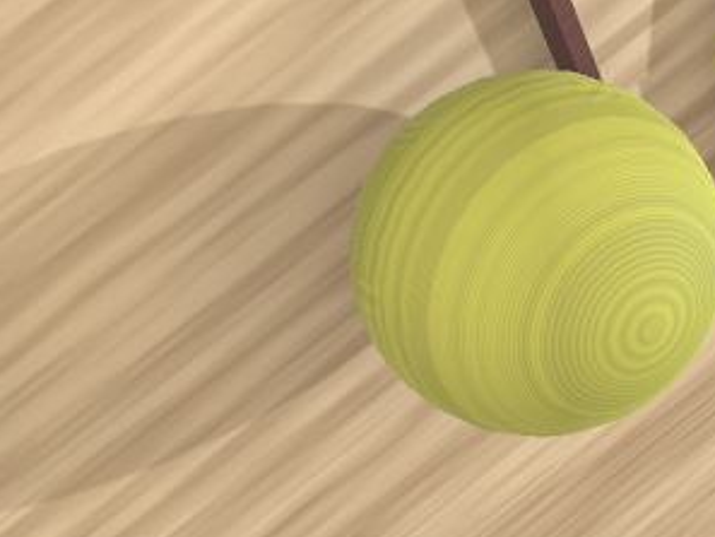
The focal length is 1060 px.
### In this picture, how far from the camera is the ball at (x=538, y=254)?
Maybe 16.7 cm.

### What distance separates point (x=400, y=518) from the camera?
Its depth is about 25.8 cm.

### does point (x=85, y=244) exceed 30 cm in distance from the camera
No

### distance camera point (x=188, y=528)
23.2 cm or so.

